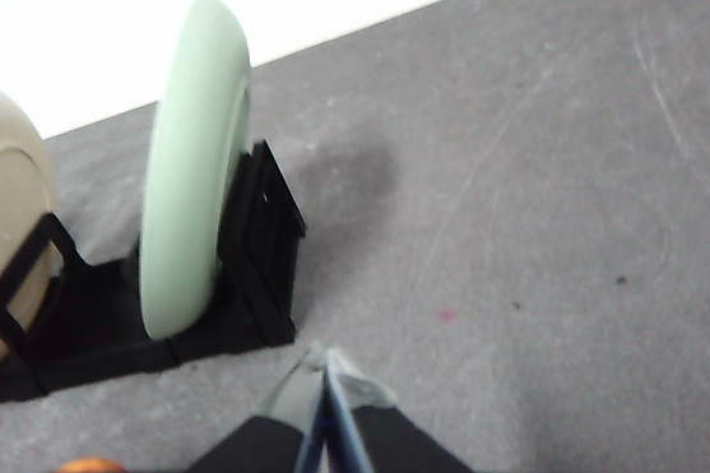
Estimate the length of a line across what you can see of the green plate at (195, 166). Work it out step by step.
True size ~ 18.1 cm
Edges: (165, 338), (221, 3)
Apparent size = sqrt((221 - 165)**2 + (338 - 3)**2) = 340 px
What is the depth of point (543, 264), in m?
0.326
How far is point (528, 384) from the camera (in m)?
0.272
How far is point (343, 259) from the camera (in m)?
0.391
